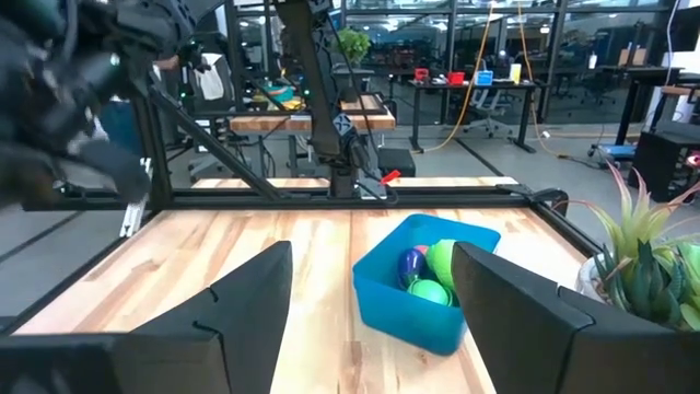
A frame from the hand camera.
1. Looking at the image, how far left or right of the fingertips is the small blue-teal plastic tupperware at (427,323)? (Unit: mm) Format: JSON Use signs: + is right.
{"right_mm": 65}
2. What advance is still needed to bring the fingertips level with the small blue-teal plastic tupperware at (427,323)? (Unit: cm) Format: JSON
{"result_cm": 18.2}
